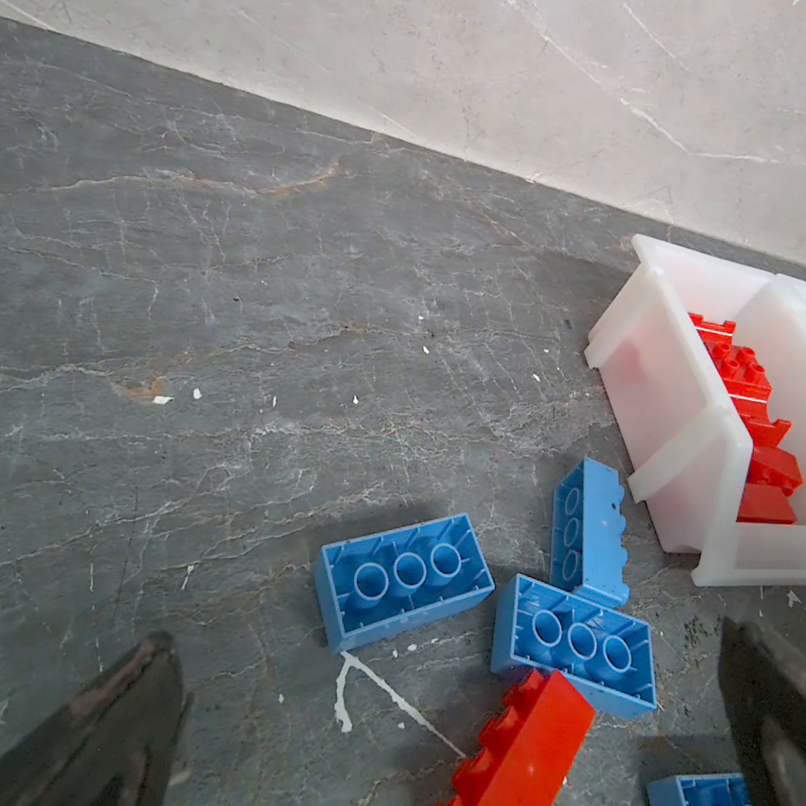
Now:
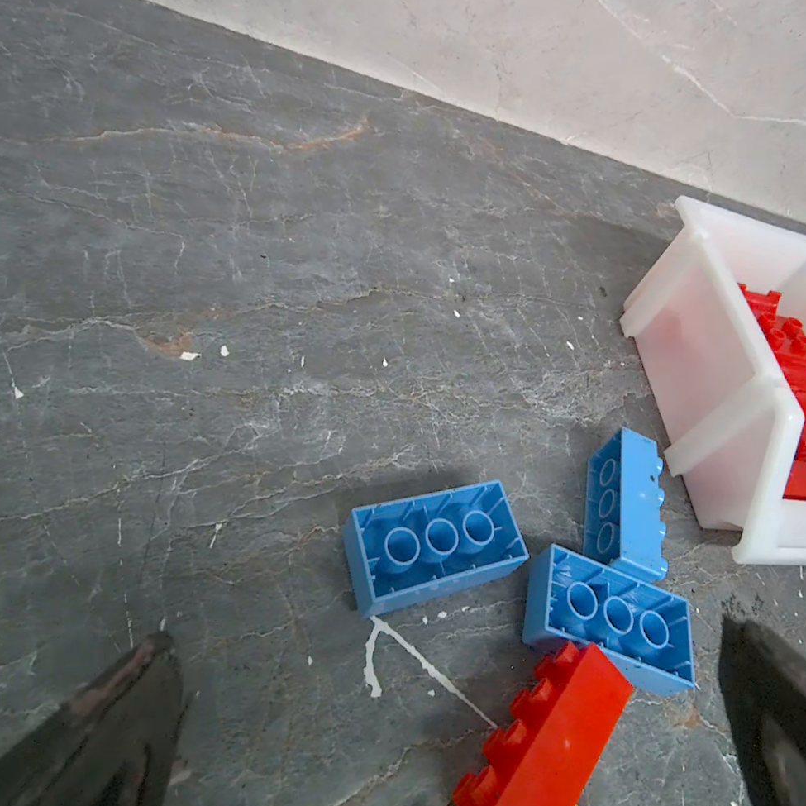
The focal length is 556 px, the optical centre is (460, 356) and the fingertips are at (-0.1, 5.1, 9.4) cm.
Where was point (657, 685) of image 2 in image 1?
[621, 709]
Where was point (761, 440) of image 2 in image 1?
[714, 466]
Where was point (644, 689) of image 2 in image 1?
[609, 713]
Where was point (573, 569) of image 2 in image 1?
[538, 597]
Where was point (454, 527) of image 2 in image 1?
[422, 561]
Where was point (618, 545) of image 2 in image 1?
[581, 572]
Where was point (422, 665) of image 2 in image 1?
[392, 698]
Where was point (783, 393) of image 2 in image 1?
[732, 421]
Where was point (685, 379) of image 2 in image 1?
[646, 408]
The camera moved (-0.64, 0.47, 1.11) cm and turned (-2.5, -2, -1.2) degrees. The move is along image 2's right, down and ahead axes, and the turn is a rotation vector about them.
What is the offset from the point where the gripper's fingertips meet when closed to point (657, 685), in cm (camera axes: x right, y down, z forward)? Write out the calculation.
Same point in image 1: (621, 709)
Lens distortion: small
Corrected for the turn = (621, 709) rotated by (2.5, 2, 1.2) degrees = (631, 683)
Parallax in x = 631 - 657 = -26 px
Pixels from centre = 631 - 460 = 171 px
Depth = (focal length * move right - pixels from centre * move ahead) / parallax = (556 * (-0.64) - 171 * 1.11) / (-26) = (-355.84 - 189.81) / (-26) = -545.65 / (-26) = 21.0 cm
Right of the camera: about 7.5 cm
Down from the camera: about 11.7 cm
Offset = (right, down, depth) - fingertips = (7.5, 11.7, 21.0) - (-0.1, 5.1, 9.4) = (7.6, 6.6, 11.6) cm
If I closed now, would that point be between the fingertips? no
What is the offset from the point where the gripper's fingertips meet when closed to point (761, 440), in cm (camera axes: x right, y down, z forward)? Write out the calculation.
Same point in image 1: (714, 466)
Lens distortion: small
Corrected for the turn = (714, 466) rotated by (2.5, 2, 1.2) degrees = (734, 448)
Parallax in x = 734 - 761 = -27 px
Pixels from centre = 734 - 460 = 274 px
Depth = (focal length * move right - pixels from centre * move ahead) / parallax = (556 * (-0.64) - 274 * 1.11) / (-27) = (-355.84 - 304.14) / (-27) = -659.98 / (-27) = 24.4 cm
Right of the camera: about 13.2 cm
Down from the camera: about 3.5 cm
Offset = (right, down, depth) - fingertips = (13.2, 3.5, 24.4) - (-0.1, 5.1, 9.4) = (13.3, -1.6, 15.0) cm
If I closed now, would that point be between the fingertips? no
